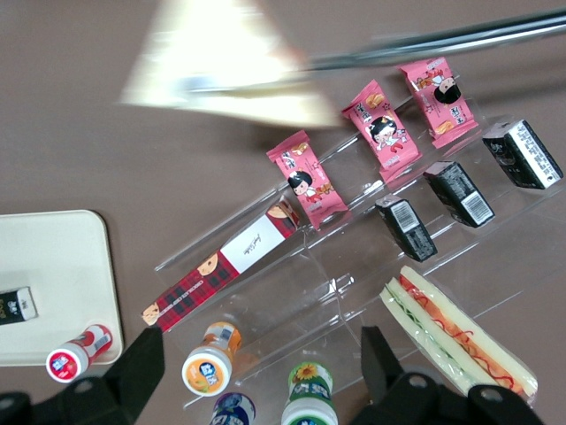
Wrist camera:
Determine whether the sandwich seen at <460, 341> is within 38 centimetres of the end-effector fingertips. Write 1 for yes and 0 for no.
1

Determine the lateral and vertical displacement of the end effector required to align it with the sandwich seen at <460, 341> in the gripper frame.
right 16.6 centimetres, then down 8.1 centimetres

